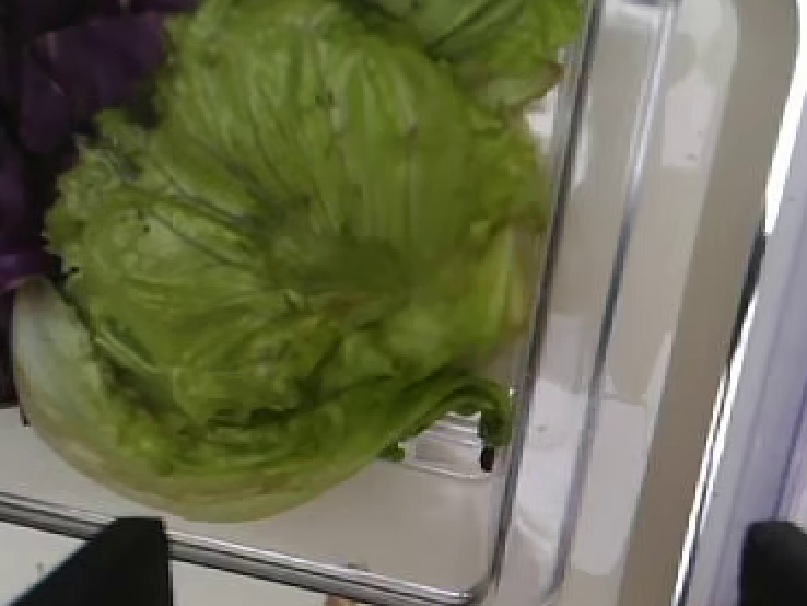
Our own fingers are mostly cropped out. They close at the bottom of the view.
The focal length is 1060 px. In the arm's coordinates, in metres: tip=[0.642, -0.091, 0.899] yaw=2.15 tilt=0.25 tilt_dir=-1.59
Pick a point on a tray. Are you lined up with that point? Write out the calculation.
Tray: at (436, 537)
Going straight down, the gripper lands at: (568, 333)
Error right in the image ≈ -0.029 m
Error up in the image ≈ -0.050 m
Image right, in the arm's axes = (cos(yaw), sin(yaw)) = (cos(2.15), sin(2.15)) = (-0.547, 0.837)
Image up, in the arm's axes = (-sin(yaw), cos(yaw)) = (-0.837, -0.547)
Move = error right × image right + error up × image up = -0.029 × (-0.547, 0.837) + (-0.050) × (-0.837, -0.547) = (0.058, 0.003) m
New position = tip + move = (0.642, -0.091) + (0.058, 0.003) = (0.700, -0.088) m
Length of the move = √(0.058² + 0.003²) = 0.058 m
Lined up (within 0.02 m)? 0.058 ≥ 0.02, so no
